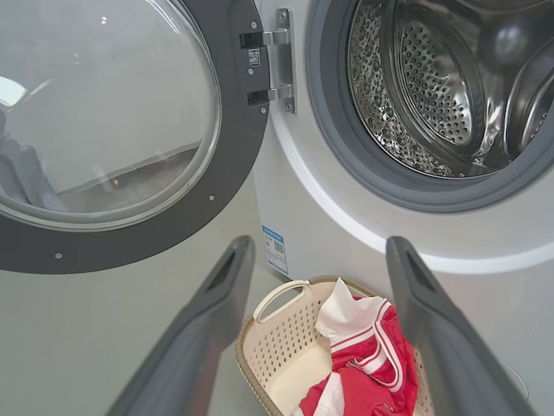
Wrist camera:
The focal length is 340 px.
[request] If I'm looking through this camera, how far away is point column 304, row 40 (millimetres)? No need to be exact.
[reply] 452
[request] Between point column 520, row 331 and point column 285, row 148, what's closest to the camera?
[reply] point column 520, row 331
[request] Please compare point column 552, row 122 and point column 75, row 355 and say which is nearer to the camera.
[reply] point column 552, row 122
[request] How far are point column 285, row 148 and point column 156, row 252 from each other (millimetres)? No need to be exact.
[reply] 244
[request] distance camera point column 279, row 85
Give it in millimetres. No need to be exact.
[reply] 495
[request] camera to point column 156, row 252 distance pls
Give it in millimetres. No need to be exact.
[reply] 472
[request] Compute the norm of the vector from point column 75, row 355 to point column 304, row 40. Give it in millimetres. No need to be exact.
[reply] 652
